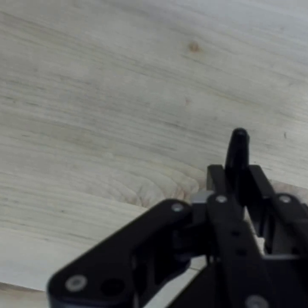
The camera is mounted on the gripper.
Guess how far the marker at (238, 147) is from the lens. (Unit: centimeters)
15.7 centimeters
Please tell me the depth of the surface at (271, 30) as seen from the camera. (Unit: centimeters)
17.7 centimeters
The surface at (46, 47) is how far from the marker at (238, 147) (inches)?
4.9 inches
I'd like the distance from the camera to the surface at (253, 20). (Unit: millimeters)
177 millimeters
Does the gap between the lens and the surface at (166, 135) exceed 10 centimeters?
Yes
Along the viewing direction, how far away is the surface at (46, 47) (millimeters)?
188 millimeters
